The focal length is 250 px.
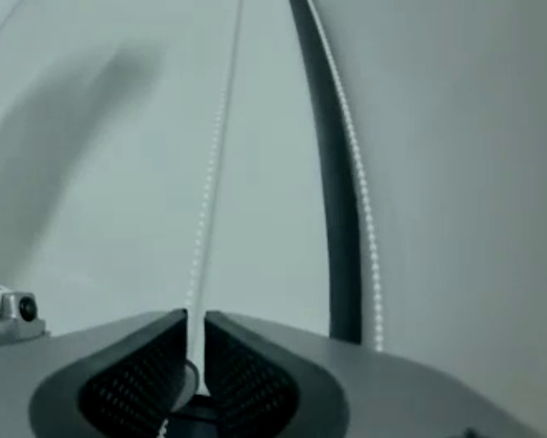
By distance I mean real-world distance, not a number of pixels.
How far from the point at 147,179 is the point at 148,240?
6.4 cm

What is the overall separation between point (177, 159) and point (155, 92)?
0.097 m

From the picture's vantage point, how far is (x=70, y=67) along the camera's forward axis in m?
0.253

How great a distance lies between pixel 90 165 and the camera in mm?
227

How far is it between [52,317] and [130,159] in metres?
0.197

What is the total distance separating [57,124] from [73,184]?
0.107m

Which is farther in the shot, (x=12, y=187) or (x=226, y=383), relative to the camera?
(x=12, y=187)

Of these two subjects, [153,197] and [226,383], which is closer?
[226,383]

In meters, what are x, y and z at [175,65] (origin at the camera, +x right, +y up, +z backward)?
(-0.113, 0.190, -0.258)

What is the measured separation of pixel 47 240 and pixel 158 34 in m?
0.317

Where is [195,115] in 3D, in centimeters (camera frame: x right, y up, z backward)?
(-8.0, 11.1, -24.6)

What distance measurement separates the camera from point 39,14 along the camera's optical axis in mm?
287

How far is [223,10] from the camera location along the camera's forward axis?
0.927ft

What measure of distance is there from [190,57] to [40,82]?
268 mm

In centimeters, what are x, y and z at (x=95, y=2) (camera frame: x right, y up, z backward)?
(-31.2, 41.6, -28.8)

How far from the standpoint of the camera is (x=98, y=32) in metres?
0.269

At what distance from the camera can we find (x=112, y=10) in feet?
0.919

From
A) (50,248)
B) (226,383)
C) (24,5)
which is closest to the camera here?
(226,383)

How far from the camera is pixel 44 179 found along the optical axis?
0.725 ft

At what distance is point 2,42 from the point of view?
0.271 meters

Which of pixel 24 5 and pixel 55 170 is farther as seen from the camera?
pixel 24 5

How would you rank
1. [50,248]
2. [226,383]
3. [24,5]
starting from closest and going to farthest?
[226,383] → [50,248] → [24,5]

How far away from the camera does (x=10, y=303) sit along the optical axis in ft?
0.334
